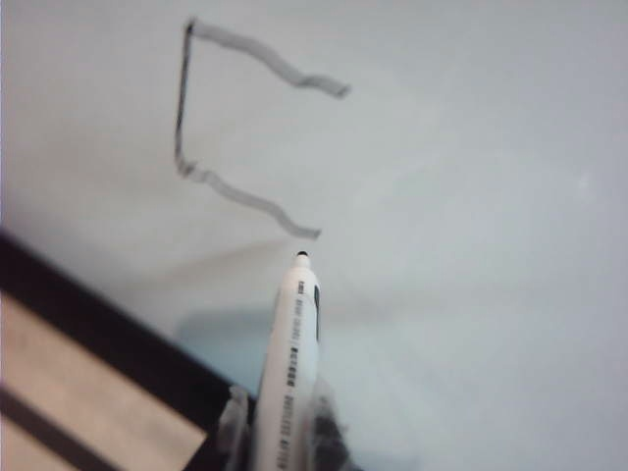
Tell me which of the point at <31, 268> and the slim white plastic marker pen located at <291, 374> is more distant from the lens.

The point at <31, 268>.

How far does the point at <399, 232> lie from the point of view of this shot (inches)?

7.1 in.

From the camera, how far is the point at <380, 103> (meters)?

0.159 m.

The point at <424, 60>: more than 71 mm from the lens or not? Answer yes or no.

Yes.

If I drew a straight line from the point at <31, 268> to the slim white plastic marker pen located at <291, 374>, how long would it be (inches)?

11.8 in.

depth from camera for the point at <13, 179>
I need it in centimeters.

29.7 cm.

